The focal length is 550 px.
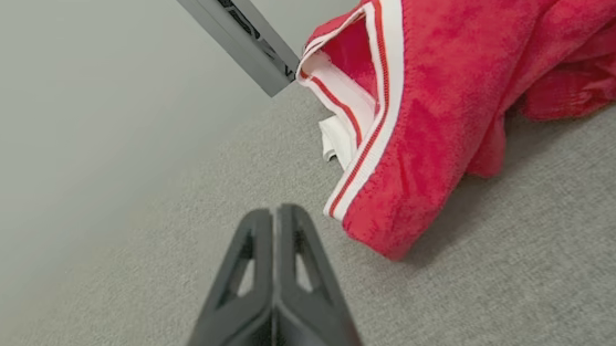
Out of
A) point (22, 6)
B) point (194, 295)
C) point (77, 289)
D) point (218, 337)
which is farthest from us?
point (22, 6)

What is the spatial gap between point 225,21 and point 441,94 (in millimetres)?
537

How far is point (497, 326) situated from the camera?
17.8cm

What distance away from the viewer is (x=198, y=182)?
15.48 inches

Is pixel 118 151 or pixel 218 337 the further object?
pixel 118 151

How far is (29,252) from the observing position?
0.817 m

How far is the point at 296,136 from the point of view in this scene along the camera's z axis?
33.7 centimetres

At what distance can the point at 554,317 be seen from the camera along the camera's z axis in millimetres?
169

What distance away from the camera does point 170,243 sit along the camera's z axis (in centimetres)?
35.3

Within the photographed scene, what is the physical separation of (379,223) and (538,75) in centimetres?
7.5

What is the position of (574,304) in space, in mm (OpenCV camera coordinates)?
(80, 40, 169)

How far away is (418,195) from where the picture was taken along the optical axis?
194 mm

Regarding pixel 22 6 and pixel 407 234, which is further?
pixel 22 6

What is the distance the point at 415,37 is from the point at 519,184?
6.7 cm

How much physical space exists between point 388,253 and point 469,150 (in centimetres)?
4.6

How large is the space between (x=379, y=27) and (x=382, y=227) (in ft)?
0.271

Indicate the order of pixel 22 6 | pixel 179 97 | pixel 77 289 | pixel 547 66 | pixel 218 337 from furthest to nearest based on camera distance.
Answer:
pixel 179 97, pixel 22 6, pixel 77 289, pixel 547 66, pixel 218 337

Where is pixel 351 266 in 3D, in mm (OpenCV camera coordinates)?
(18, 40, 231)

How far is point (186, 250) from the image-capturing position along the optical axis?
33.0cm

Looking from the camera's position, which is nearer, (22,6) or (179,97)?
(22,6)

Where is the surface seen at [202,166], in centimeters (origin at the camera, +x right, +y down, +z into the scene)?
(-8.1, -0.5, 41.0)

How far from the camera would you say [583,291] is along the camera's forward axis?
0.558 feet

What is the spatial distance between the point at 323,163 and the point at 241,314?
22.1cm
